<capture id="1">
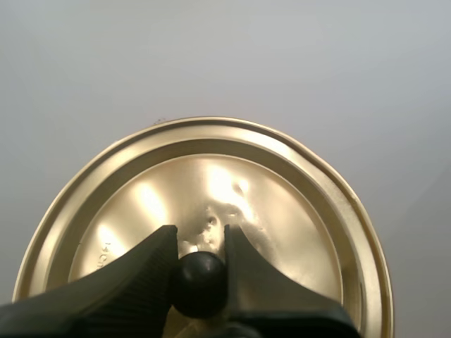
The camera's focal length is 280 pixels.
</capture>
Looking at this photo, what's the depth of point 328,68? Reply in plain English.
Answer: 399 millimeters, roughly.
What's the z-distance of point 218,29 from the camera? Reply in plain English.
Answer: It's about 350 millimeters away.
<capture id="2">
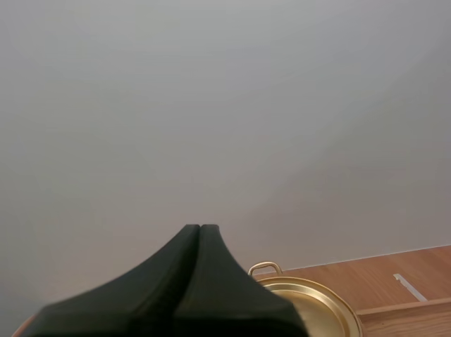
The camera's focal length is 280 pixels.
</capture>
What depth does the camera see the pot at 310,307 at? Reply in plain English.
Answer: 337 millimeters, roughly.
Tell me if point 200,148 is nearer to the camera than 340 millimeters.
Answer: No.
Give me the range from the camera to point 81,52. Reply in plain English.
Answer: Maybe 400 millimeters.
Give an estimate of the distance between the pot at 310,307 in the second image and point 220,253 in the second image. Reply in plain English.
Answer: That's roughly 305 millimeters.
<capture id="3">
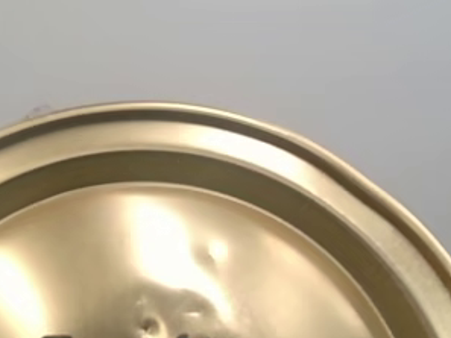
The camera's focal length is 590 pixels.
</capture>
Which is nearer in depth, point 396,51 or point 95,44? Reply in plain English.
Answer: Point 95,44, it seems.
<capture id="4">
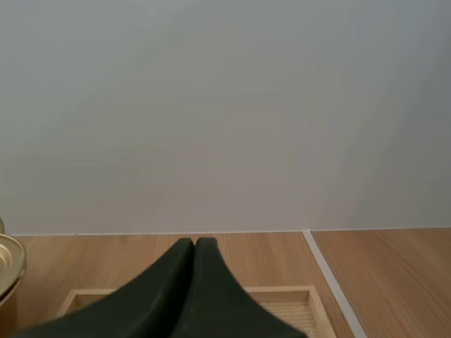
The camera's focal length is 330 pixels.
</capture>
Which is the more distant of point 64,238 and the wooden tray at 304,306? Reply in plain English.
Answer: I think point 64,238.
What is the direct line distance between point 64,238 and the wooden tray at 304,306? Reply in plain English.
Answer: approx 343 millimeters
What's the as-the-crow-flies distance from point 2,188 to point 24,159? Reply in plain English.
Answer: About 57 millimeters, straight-line.
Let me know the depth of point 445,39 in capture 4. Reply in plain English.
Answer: Depth: 400 millimeters.
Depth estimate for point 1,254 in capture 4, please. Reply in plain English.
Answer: Maybe 325 millimeters.
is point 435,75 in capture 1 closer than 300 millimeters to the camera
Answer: No.
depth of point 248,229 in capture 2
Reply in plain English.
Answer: It's roughly 501 millimeters from the lens.
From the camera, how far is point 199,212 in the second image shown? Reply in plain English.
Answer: The camera is 484 millimeters from point 199,212 in the second image shown.
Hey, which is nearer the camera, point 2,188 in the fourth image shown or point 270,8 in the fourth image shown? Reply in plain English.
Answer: Should be point 270,8 in the fourth image shown.
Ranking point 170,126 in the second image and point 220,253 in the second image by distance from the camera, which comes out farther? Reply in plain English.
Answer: Point 170,126 in the second image is farther.
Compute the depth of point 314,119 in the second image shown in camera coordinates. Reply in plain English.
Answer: Close to 453 millimeters.
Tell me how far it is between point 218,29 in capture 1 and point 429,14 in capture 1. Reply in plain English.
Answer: roughly 349 millimeters
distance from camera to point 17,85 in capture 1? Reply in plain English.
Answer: That's 305 millimeters.
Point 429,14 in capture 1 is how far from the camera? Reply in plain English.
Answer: It's roughly 432 millimeters from the lens.
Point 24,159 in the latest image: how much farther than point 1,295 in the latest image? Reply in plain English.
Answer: That's about 178 millimeters.
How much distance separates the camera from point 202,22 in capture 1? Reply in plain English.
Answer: It's 344 millimeters away.
